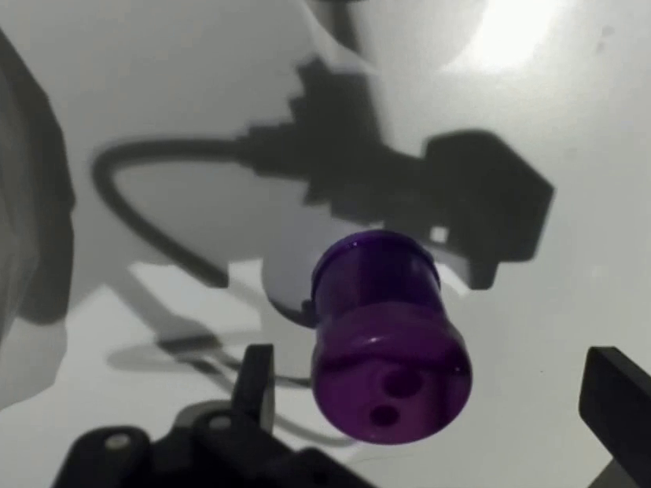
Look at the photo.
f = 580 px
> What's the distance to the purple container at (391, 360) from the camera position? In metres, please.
It's about 0.149 m away.
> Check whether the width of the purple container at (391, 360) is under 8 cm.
Yes
